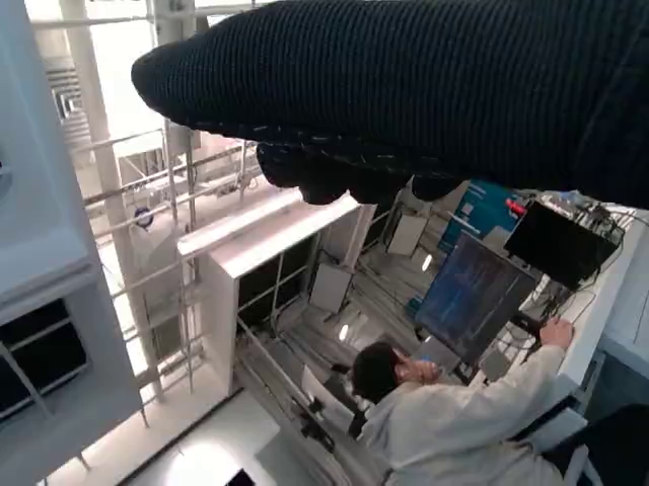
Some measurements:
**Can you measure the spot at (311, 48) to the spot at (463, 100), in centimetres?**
2.6 centimetres

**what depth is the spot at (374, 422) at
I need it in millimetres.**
1148 millimetres

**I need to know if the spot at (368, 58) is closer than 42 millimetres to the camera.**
Nope

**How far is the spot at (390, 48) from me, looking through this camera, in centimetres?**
6.2 centimetres

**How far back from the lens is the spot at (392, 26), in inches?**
2.4 inches

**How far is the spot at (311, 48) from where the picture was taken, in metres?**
0.067 metres

